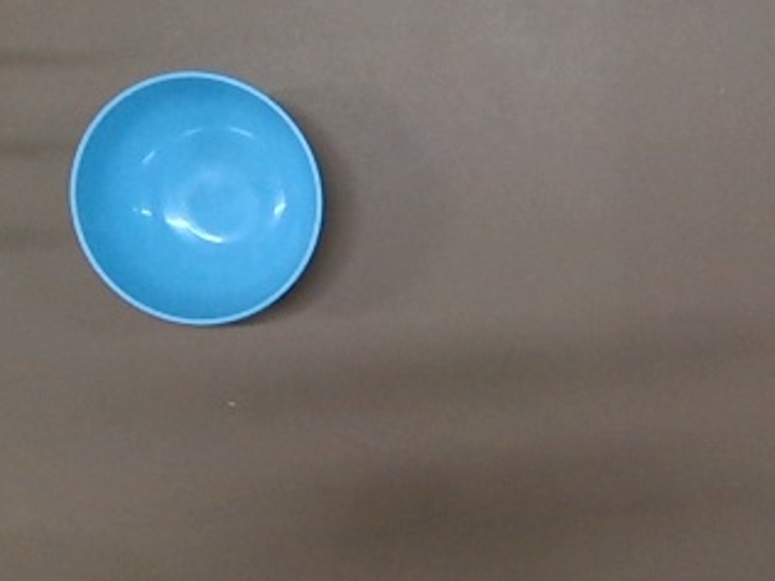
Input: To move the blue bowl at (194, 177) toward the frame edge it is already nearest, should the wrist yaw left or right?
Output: right
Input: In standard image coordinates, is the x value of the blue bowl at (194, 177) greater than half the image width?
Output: no
